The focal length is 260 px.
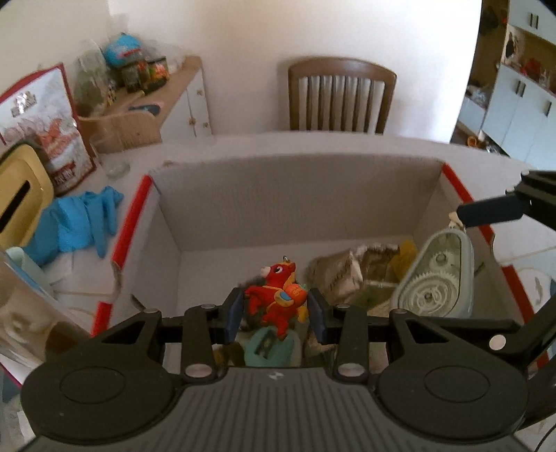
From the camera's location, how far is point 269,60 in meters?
0.857

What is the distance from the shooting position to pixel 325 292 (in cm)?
19.0

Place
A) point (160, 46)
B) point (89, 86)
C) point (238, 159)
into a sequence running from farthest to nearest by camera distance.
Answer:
point (160, 46), point (89, 86), point (238, 159)

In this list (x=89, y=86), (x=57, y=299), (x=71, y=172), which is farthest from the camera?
(x=89, y=86)

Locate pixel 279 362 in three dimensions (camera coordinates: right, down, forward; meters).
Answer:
(0.003, 0.086, 0.157)

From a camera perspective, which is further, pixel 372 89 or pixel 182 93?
pixel 372 89

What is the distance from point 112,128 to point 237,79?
663 millimetres

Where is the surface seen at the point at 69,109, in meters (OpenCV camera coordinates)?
(-0.336, -0.200, 0.289)

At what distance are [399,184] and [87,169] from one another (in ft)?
1.617

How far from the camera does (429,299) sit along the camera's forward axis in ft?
0.402

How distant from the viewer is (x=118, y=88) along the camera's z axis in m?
0.675

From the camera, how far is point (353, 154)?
0.205m

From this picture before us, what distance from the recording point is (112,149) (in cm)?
34.0

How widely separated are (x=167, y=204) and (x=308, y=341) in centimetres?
16.8

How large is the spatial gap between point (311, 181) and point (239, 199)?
0.213ft

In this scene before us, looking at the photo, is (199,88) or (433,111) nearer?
(199,88)

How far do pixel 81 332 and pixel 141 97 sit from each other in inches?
25.45

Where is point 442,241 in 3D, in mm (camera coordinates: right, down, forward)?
(104, 6, 138)

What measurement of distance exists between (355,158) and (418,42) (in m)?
1.100

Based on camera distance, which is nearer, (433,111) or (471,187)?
(471,187)

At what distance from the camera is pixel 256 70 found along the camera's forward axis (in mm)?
885

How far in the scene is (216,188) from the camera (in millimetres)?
219

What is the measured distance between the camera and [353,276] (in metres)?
0.175
